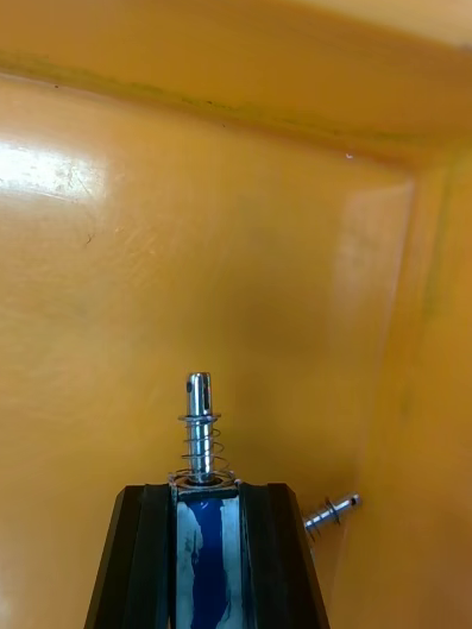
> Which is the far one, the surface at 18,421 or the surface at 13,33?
the surface at 18,421
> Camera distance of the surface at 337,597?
approx. 173 mm
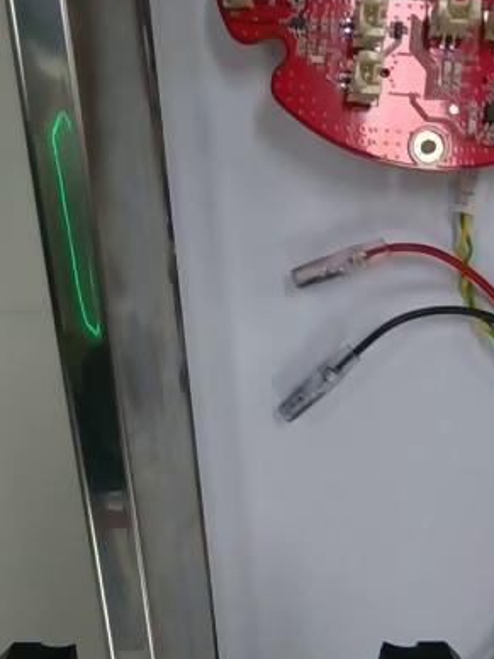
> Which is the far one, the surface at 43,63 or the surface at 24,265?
the surface at 24,265
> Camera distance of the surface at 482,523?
approx. 170 mm
